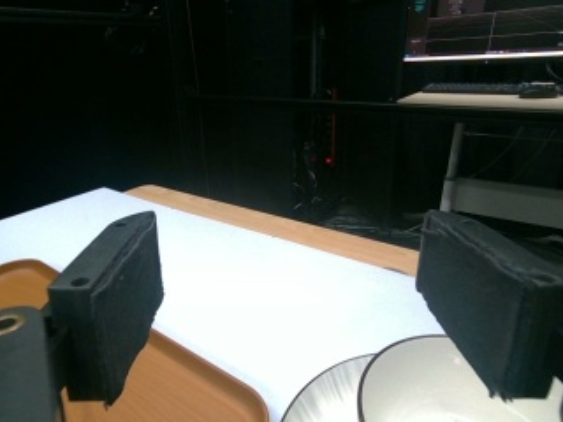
- Which of the two, the spot located at (430,389) or point (69,308), is further from the camera? Reply in plain English.
- The spot located at (430,389) is further.
- need distance the spot located at (430,389) to the lit monitor located at (500,29)
(Unit: meters) Reply in plain English.
- Close to 1.55 m.
- whats closer to the camera point (333,76) or point (255,352)
Reply in plain English.
- It's point (255,352).
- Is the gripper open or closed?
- The gripper is open.
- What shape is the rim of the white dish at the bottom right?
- Round.
- If I'm looking through this camera, how far away is the lit monitor located at (500,29) in meters? Reply in plain English.
- Somewhere near 1.40 m.
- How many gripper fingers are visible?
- Two.
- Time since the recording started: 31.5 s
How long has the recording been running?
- The recording has been running for 31.5 s.
